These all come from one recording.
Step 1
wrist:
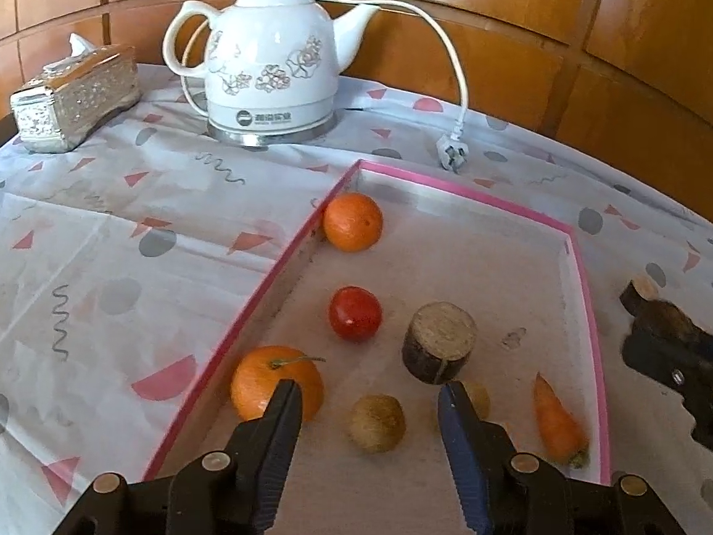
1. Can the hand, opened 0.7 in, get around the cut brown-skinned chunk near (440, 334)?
No
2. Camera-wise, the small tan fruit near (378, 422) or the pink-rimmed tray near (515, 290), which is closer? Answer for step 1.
The small tan fruit
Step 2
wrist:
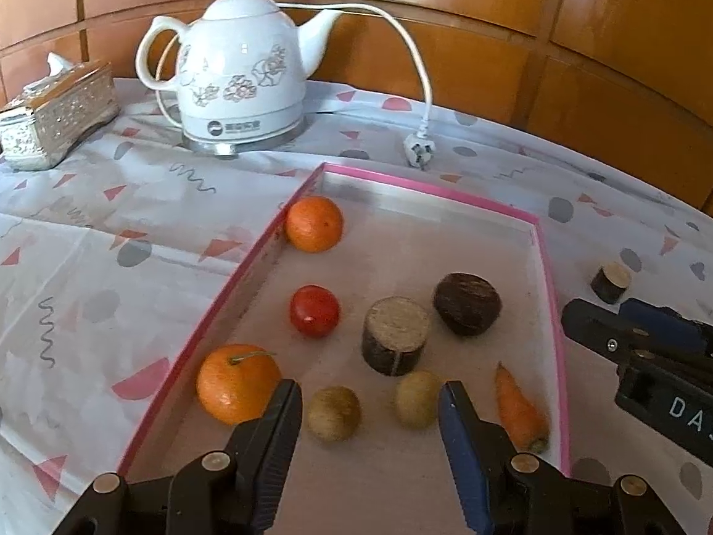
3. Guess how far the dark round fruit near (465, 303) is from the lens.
8.6 in
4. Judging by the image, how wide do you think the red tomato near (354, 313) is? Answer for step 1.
1.1 in
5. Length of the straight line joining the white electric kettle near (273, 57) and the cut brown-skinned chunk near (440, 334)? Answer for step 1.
11.5 in
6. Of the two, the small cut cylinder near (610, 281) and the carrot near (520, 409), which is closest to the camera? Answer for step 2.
The carrot
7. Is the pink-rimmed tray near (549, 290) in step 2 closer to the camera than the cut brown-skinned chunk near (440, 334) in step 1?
No
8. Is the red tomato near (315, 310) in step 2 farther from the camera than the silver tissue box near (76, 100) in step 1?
No
